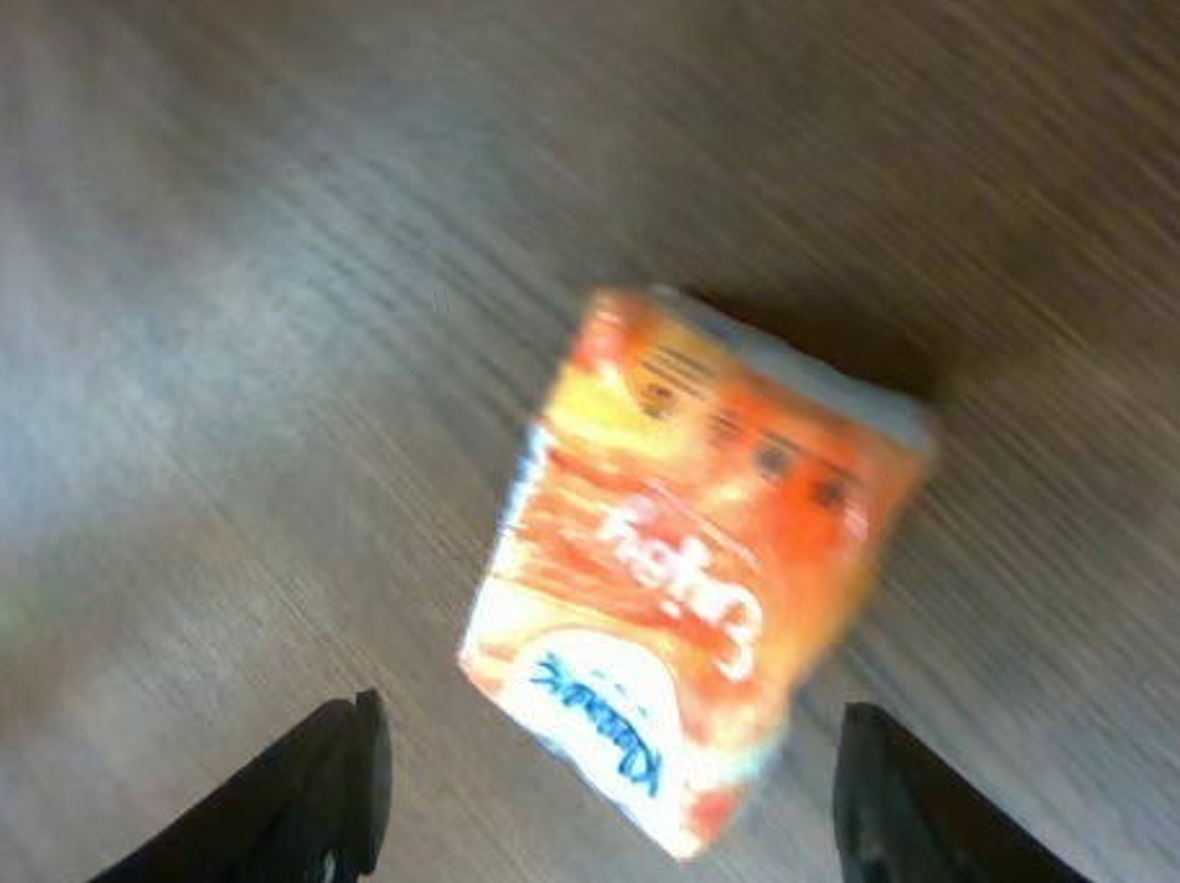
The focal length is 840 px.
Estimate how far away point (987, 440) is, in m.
0.12
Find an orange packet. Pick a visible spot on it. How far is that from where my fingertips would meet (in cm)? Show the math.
Where the fingertips would meet: at (587, 751), depth ~ 9.5 cm
Orange packet: at (719, 473), depth ~ 11.2 cm
Forward = object depth - fingertip depth = 11.2 - 9.5 = 1.7 cm
Right of the fingertips ~ 1.8 cm
Down from the fingertips ~ -3.1 cm
Distance = sqrt(forward**2 + right**2 + down**2) = sqrt(1.7**2 + 1.8**2 + (-3.1)**2) = 4.0 cm
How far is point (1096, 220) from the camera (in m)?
0.11
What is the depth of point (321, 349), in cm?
17.8
